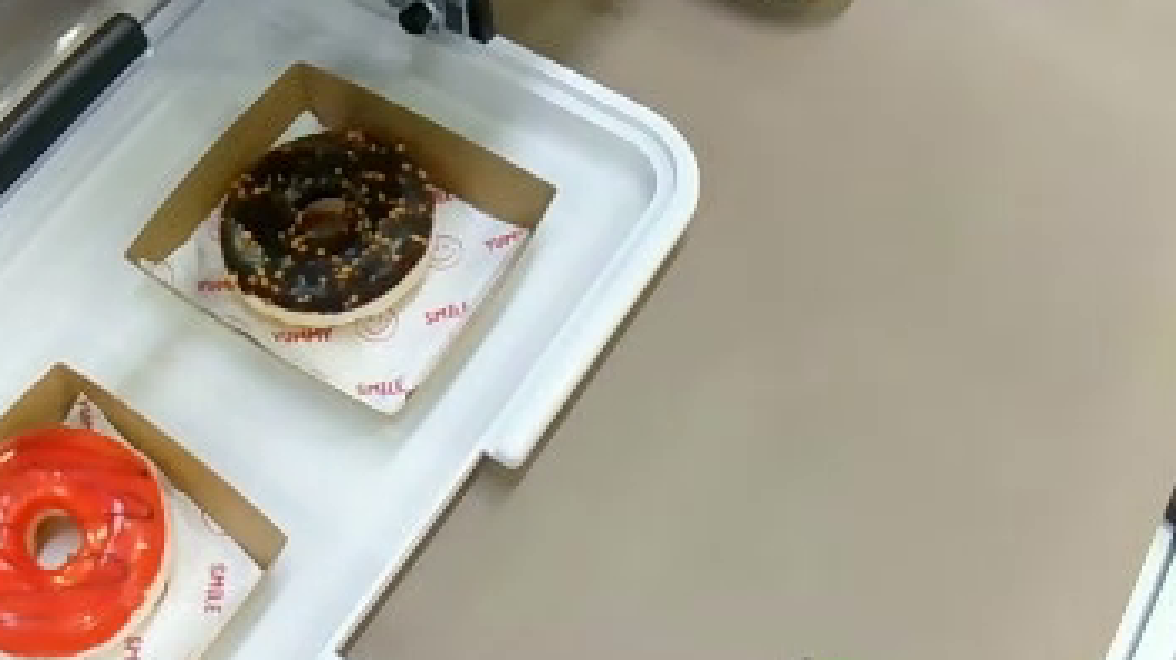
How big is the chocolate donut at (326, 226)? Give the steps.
Physical span ~ 9.0 cm
Opposite edges: (222, 227), (430, 227)
Span in pixels = 430 - 222 = 208 px
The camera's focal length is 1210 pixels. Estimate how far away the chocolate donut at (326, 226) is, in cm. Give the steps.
Distance from the camera = focal length * physical span / span in pixels = 1210 * 9.0 / 208 = 52.4 cm
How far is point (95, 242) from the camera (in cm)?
54.9
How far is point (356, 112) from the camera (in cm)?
55.3
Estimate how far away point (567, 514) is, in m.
0.485
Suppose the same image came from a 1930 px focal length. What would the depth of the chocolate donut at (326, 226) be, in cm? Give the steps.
Distance from the camera = focal length * physical span / span in pixels = 1930 * 9.0 / 208 = 83.5 cm
